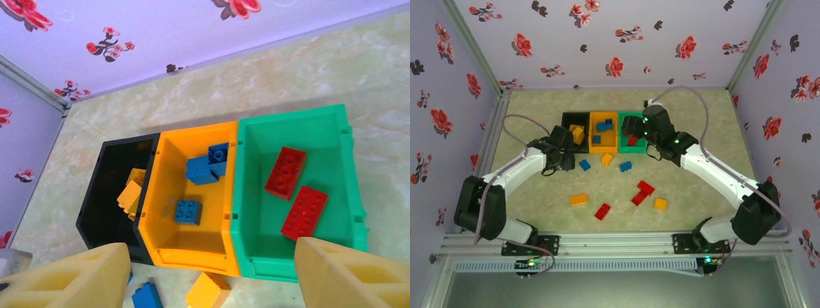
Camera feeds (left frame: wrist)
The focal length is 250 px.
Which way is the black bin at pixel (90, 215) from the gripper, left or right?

Left.

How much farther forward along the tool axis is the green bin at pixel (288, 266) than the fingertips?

11.1 centimetres.

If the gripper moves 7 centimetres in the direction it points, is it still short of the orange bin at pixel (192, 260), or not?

Yes.

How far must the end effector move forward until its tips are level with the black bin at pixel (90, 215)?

23.4 centimetres.

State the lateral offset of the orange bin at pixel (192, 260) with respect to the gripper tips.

1.9 centimetres to the left.

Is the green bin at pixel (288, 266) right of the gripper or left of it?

Right.

